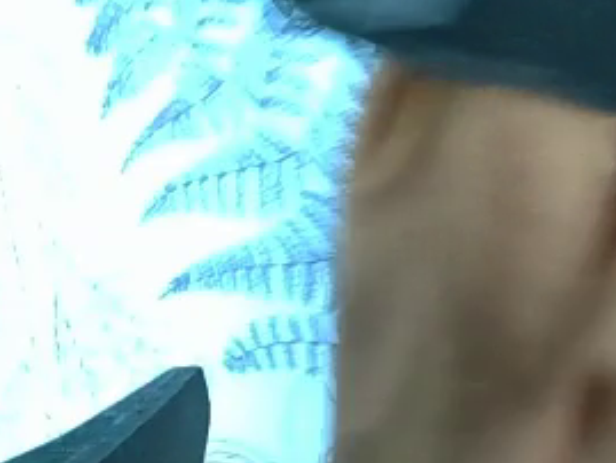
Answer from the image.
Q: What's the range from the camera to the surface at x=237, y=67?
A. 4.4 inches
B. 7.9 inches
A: B
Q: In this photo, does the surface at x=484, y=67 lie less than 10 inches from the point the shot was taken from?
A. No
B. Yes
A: B
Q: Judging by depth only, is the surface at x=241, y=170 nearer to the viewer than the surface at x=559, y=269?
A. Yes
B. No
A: B
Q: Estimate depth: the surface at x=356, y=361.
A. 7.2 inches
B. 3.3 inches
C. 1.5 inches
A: A
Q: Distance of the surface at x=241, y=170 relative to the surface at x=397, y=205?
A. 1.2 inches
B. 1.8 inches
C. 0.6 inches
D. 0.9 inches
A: B
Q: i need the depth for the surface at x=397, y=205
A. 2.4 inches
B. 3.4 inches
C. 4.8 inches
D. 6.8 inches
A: D
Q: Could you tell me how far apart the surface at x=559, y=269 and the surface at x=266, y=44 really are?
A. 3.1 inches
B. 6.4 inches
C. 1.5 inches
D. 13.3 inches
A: A
